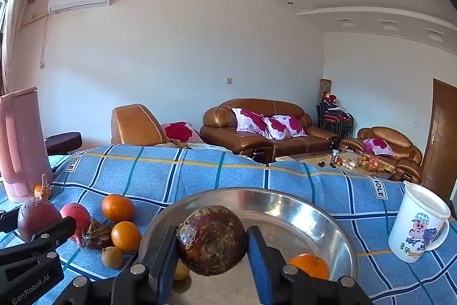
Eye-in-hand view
In camera coordinates, the small brown fruit @ column 112, row 257 has a depth of 0.184m.
Of the small yellow fruit @ column 181, row 273 and the dark brown round fruit @ column 211, row 240, the one in front from the camera's view is the dark brown round fruit.
The physical width of the dark brown round fruit @ column 211, row 240 comes out to 0.037m.
The direct distance between the small yellow fruit @ column 181, row 273 and the small brown fruit @ column 112, row 257 works out to 0.078m.
distance from the dark brown round fruit @ column 211, row 240 to the steel bowl @ column 333, row 226 is roughly 0.192m
